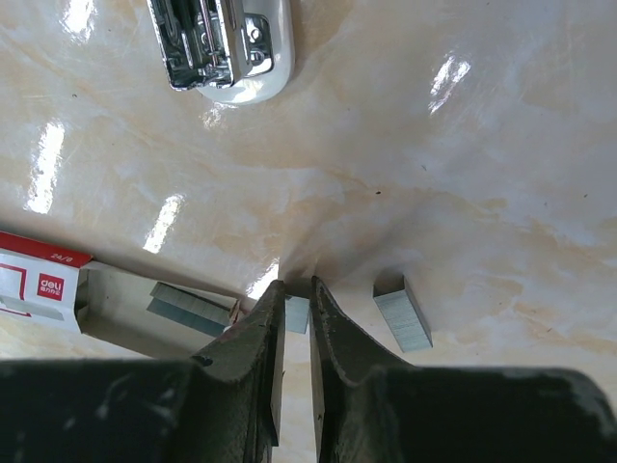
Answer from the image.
**Question:** which is deeper the point at x=388, y=342 or the point at x=546, y=48
A) the point at x=546, y=48
B) the point at x=388, y=342
**Answer:** B

**Question:** How far is the point at x=564, y=122 from where the picture was taken?
A) 4 inches
B) 2 inches
**Answer:** A

**Question:** Taking depth into account, what's the distance between the point at x=580, y=136 and the point at x=388, y=342?
A) 9 inches
B) 4 inches
**Answer:** B

